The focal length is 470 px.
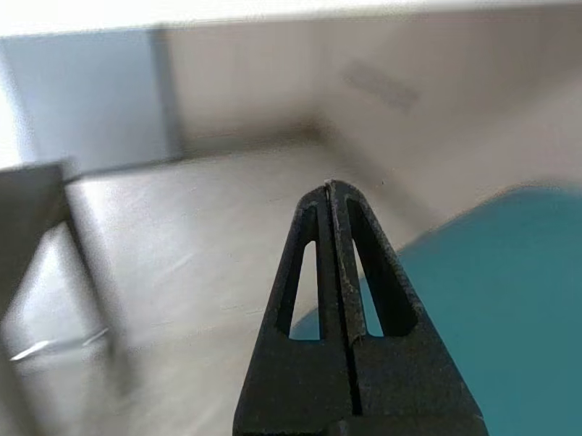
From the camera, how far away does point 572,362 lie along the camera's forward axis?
29.7 cm

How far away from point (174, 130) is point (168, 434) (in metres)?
1.536

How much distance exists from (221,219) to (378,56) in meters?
0.797

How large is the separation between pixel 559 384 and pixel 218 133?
7.024 ft

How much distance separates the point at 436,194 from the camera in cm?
140.7

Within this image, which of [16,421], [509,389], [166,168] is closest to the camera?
[509,389]

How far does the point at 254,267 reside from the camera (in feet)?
4.767

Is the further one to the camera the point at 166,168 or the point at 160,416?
the point at 166,168

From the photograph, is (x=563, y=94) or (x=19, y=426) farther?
(x=563, y=94)

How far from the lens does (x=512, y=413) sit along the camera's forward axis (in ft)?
0.885

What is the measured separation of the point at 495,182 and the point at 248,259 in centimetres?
75.6

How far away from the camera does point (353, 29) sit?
1.768 metres

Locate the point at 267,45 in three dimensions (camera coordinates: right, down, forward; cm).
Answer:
(-11.2, -81.6, 220.5)

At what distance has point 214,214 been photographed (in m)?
1.732

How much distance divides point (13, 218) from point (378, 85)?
1.325m

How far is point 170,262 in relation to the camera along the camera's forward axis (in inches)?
58.59

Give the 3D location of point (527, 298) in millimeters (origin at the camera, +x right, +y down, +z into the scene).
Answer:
(179, 61, 351)

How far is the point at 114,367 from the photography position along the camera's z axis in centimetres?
112.3

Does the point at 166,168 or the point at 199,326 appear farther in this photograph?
the point at 166,168

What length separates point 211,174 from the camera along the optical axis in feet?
6.566

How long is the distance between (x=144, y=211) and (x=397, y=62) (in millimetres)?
1046

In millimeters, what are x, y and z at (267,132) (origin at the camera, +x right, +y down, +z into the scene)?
(-121, -434, 2378)

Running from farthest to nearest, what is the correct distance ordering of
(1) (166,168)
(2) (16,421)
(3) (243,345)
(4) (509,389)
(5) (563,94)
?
(1) (166,168) > (3) (243,345) > (5) (563,94) > (2) (16,421) > (4) (509,389)
